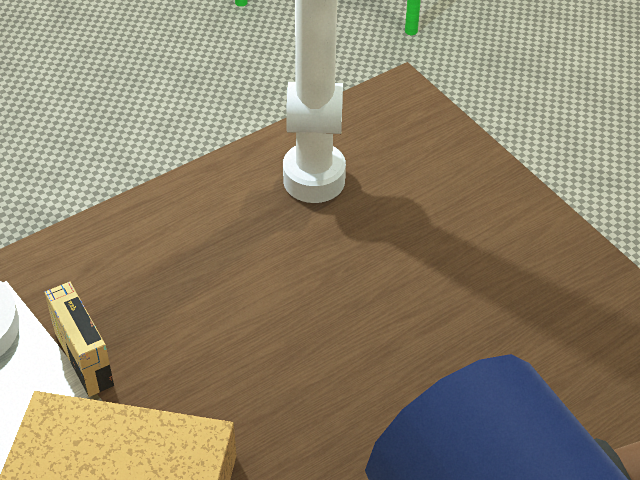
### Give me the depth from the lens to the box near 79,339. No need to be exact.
1113 mm

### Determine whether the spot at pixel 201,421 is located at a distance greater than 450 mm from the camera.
yes

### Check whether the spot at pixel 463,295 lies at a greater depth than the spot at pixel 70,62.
no

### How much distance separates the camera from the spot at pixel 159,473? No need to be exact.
1031 mm

